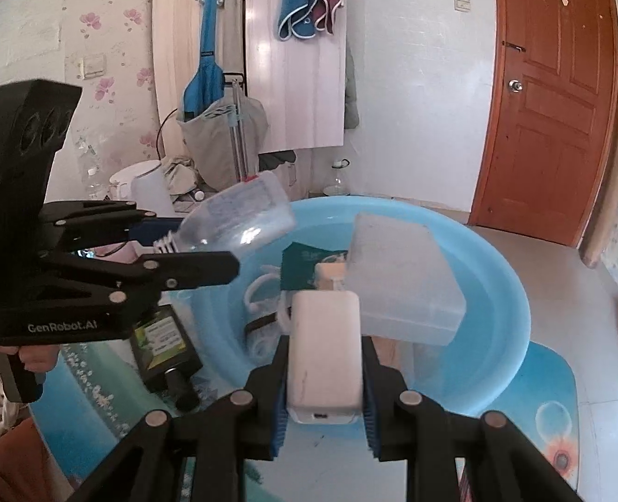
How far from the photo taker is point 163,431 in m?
0.058

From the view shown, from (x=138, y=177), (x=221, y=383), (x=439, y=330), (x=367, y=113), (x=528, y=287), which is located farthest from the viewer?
(x=367, y=113)

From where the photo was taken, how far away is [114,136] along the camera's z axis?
687mm

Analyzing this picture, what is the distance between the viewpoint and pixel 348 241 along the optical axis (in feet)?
0.885

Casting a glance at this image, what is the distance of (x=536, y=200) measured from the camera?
115.6 centimetres

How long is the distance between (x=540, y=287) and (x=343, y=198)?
1209 mm

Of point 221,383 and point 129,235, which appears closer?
point 129,235

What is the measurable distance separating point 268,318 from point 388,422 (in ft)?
0.443

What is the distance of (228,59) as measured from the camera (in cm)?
65.4

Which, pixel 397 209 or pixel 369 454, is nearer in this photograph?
pixel 369 454

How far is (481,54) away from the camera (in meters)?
0.890

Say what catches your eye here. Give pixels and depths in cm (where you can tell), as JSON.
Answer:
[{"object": "dark green card", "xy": [302, 263], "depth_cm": 21.1}, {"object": "dark green bottle", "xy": [167, 342], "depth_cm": 21.2}, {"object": "brown door", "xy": [552, 110]}, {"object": "translucent plastic box", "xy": [404, 281]}, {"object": "white charger block", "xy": [325, 351], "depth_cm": 9.5}, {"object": "blue patterned tabletop", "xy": [548, 402], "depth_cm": 15.3}]

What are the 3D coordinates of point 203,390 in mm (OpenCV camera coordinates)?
(-84, 107, 193)

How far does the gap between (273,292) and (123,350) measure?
0.545ft

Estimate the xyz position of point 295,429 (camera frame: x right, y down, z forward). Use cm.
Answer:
(-1.1, 12.1, 16.8)

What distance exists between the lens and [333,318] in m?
0.105

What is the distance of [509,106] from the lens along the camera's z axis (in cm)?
97.4

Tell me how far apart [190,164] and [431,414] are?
0.954 meters
